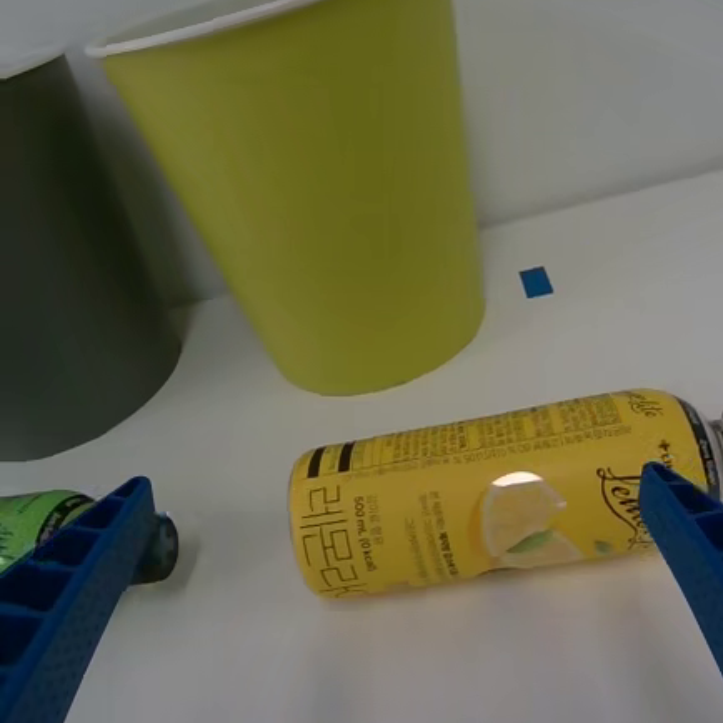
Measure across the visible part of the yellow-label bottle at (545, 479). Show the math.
Actual size ≈ 6.1 cm
Edges: (533, 407), (559, 562)
Size in the image = √((559 − 533)² + (562 − 407)²) = 157 px
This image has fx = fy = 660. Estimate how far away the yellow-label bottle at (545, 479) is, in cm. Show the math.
Distance from the camera = focal length × actual size ÷ size in the image = 660 × 6.1 ÷ 157 = 25.6 cm
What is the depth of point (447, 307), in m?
0.404
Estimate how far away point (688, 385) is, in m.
0.351
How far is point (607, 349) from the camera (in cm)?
39.3
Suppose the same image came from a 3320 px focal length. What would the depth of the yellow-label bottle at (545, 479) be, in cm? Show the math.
Distance from the camera = focal length × actual size ÷ size in the image = 3320 × 6.1 ÷ 157 = 129.0 cm
